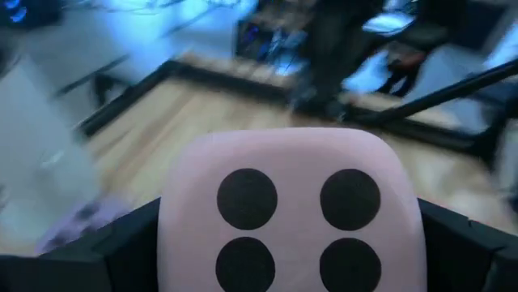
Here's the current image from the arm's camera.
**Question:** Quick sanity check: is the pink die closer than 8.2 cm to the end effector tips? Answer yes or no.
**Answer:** Yes.

